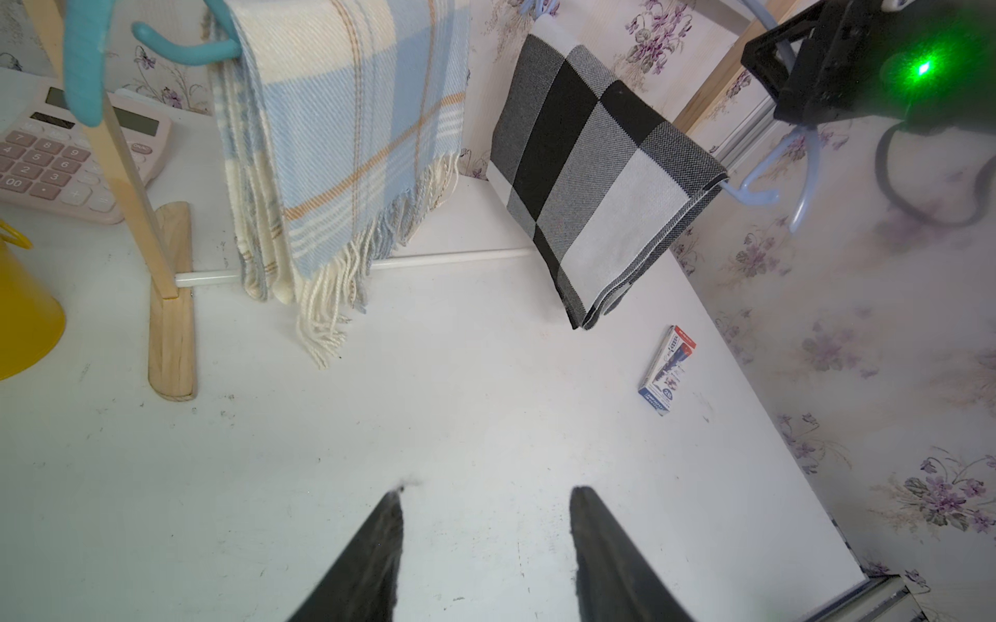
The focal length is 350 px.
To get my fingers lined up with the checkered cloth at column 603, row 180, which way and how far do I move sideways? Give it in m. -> Probably 0.122 m to the right.
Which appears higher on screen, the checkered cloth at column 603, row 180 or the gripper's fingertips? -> The checkered cloth at column 603, row 180 is higher in the image.
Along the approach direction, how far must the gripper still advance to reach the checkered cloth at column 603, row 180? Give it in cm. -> About 33.7 cm.
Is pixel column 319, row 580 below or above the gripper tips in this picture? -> Pixel column 319, row 580 appears below the gripper tips in the picture.
